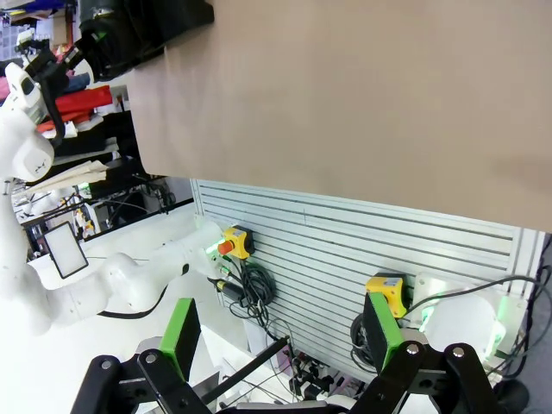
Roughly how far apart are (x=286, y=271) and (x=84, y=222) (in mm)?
2986

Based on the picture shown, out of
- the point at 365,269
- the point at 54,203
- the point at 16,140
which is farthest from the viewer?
the point at 54,203

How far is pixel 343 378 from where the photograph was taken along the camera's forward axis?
35.23 inches

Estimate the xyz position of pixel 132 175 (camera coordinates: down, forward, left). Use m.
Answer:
(-0.340, 2.740, 1.357)

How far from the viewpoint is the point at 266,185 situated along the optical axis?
0.616 metres

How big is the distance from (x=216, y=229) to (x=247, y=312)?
1.071ft

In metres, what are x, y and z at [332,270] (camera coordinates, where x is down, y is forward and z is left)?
(0.147, 0.764, -0.142)

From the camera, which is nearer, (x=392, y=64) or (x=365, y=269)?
(x=392, y=64)

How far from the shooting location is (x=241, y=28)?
513 millimetres

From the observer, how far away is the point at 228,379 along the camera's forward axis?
2.173ft

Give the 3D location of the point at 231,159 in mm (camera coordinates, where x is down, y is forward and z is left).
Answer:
(-113, 666, 95)

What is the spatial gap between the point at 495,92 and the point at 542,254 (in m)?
0.312

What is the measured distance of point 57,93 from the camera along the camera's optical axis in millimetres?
432

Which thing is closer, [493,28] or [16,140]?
[493,28]

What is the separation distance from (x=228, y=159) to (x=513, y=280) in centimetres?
62.9

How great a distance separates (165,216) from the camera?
4.235 ft

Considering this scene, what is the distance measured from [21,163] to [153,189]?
2.873 meters

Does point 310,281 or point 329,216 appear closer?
point 329,216

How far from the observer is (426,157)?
0.377 meters

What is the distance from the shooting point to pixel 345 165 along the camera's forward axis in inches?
18.66

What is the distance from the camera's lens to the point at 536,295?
0.423 m

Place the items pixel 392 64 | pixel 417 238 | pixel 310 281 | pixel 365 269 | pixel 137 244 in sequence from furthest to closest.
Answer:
1. pixel 137 244
2. pixel 310 281
3. pixel 365 269
4. pixel 417 238
5. pixel 392 64

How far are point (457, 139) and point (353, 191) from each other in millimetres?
187
